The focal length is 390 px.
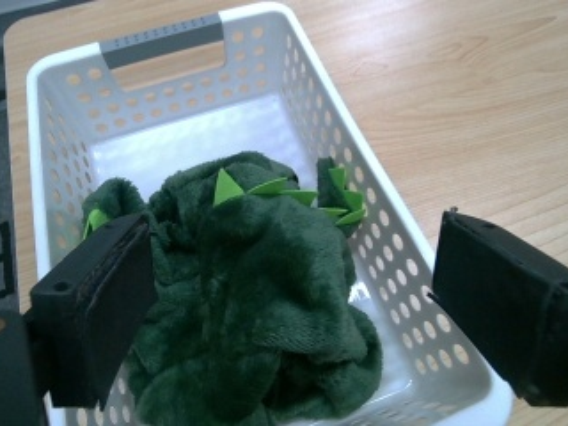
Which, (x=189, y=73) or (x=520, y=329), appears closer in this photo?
(x=520, y=329)

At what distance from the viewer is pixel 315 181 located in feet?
0.905

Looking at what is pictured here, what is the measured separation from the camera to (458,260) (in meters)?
0.091

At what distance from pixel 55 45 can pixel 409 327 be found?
37.5 centimetres

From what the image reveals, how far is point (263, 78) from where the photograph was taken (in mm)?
295

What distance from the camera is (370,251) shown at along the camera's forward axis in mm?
230

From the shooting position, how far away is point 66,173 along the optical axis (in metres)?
0.222

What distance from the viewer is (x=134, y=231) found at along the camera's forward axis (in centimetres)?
8.7

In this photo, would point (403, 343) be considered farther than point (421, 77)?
No

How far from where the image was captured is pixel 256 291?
0.505 feet

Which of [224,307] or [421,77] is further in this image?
[421,77]

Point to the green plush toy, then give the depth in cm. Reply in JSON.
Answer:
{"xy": [251, 302], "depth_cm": 15.3}

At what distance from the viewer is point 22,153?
0.934 ft

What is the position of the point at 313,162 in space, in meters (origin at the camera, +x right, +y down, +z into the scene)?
(0.020, -0.036, 0.274)

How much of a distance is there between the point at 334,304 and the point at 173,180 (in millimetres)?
142

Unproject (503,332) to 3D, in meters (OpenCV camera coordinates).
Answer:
(0.043, 0.024, 0.079)

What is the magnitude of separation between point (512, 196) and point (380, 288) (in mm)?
126

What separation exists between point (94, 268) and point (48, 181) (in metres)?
0.158
